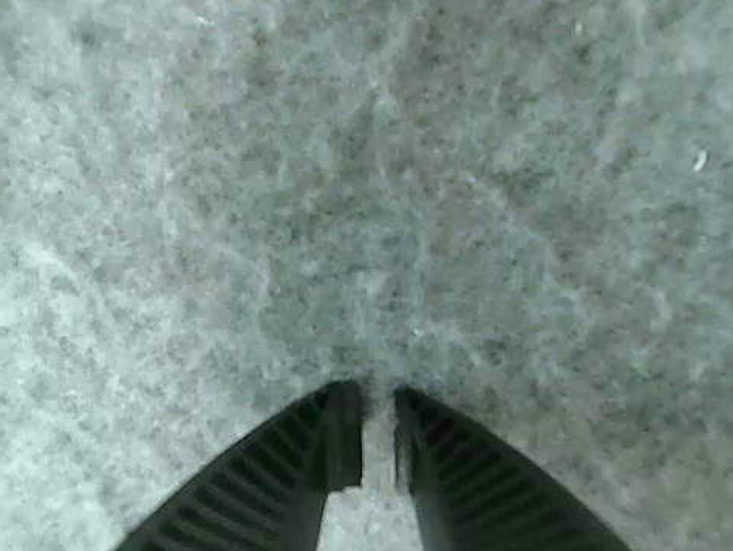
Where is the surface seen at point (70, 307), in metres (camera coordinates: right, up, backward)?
(-0.052, -0.006, -0.126)

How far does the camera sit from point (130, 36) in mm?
113

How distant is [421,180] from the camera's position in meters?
0.114

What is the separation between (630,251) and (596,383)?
24mm

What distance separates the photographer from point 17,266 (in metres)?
0.124

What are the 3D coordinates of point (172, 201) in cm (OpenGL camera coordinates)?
(-3.2, 1.2, -11.9)

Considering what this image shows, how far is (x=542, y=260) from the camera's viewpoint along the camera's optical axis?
11.5cm

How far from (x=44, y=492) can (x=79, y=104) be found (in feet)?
0.245

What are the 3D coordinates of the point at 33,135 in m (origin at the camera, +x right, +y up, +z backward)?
(-0.055, 0.023, -0.119)

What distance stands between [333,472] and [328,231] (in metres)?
0.039

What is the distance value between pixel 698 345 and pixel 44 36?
11.8 centimetres

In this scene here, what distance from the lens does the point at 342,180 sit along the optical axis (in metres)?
0.115

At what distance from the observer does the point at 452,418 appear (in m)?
0.111

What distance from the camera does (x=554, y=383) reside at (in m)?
0.121

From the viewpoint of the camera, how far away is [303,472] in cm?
10.3

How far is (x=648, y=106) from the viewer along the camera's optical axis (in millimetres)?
106

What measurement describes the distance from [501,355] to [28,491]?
0.095m
